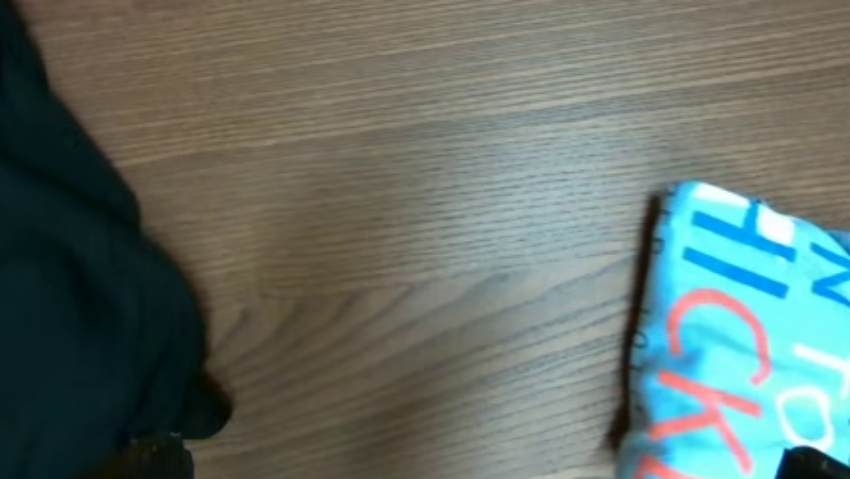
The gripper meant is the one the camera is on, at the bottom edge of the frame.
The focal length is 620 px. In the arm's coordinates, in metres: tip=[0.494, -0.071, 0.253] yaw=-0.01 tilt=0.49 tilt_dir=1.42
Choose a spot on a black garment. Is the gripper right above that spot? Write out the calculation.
Black garment: pixel (42, 329)
Spot straight below the gripper: (450, 324)
Error right in the image ~ -0.207 m
Error up in the image ~ -0.001 m
Image right, in the arm's axes = (cos(yaw), sin(yaw)) = (cos(-0.01), sin(-0.01)) = (1.000, -0.010)
Image up, in the arm's axes = (-sin(yaw), cos(yaw)) = (0.010, 1.000)
Move = error right * image right + error up * image up = -0.207 * (1.000, -0.010) + (-0.001) * (0.010, 1.000) = (-0.207, 0.001) m
Goal = tip + move = (0.494, -0.071) + (-0.207, 0.001) = (0.287, -0.070) m
Length of the move = sqrt((-0.207)**2 + 0.001**2) = 0.207 m
Lined up (within 0.02 m)? 0.207 >= 0.02, so no
